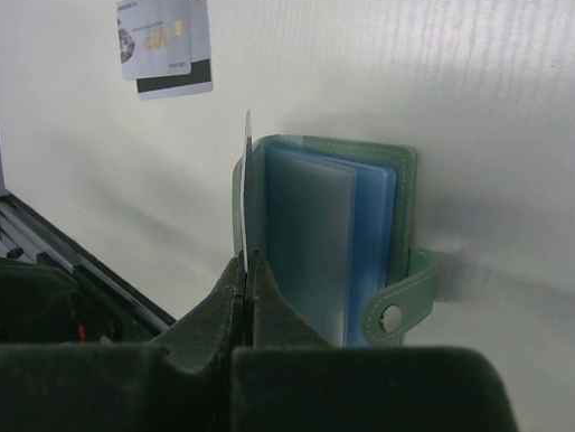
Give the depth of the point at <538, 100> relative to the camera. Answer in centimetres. 14.5 cm
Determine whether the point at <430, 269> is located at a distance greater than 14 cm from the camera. Yes
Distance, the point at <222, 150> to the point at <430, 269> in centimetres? 13.9 cm
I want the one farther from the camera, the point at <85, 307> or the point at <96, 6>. The point at <85, 307>
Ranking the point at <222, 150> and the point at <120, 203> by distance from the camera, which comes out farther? The point at <120, 203>
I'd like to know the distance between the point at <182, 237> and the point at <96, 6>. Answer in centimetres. 19.0 cm
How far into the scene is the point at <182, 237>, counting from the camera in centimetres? 30.4 cm
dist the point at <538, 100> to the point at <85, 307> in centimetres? 43.0 cm
